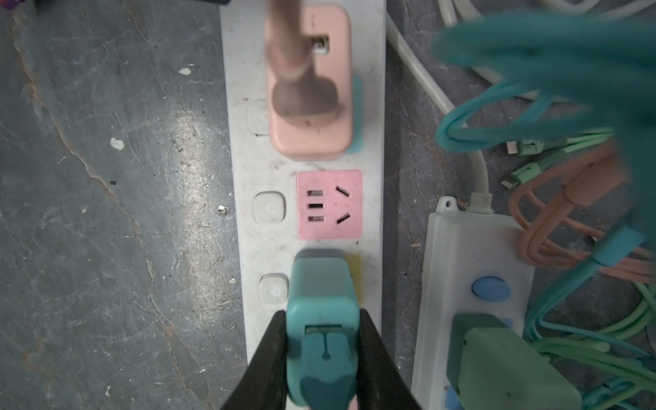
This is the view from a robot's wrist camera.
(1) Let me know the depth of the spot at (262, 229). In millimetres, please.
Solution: 120 millimetres.
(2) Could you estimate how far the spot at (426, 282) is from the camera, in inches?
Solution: 6.0 inches.
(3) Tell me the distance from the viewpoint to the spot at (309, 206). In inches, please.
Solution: 4.7 inches.
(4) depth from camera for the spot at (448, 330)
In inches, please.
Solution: 5.2 inches.
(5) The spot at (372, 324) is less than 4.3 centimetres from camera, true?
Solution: No.
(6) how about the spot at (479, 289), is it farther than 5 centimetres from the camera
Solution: Yes.
